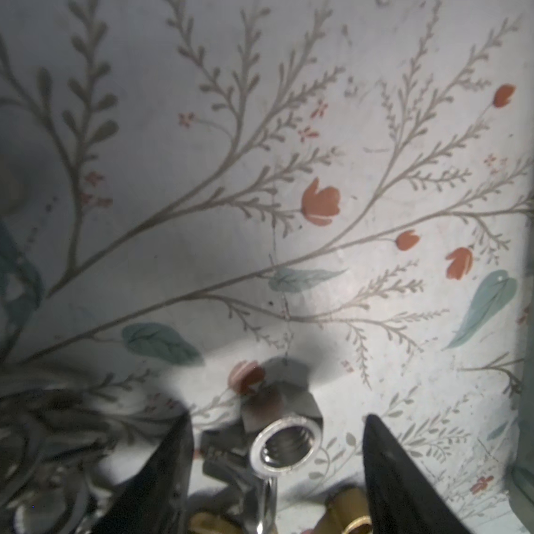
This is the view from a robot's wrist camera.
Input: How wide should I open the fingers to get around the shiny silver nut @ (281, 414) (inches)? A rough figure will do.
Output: I'd say 1 inch.
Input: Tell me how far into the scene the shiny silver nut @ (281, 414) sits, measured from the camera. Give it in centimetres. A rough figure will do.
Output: Approximately 9 centimetres.
